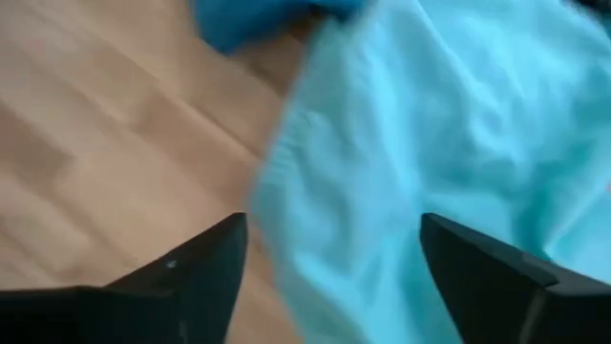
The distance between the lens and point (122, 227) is 24.4 cm.
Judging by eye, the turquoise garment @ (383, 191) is 16.8 cm from the camera.
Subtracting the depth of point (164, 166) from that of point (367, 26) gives -7.6 cm.
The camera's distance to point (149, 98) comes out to 24.2 cm.
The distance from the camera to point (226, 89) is 24.1 cm.
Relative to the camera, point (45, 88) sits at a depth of 24.2 cm.
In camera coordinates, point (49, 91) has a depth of 24.2 cm.
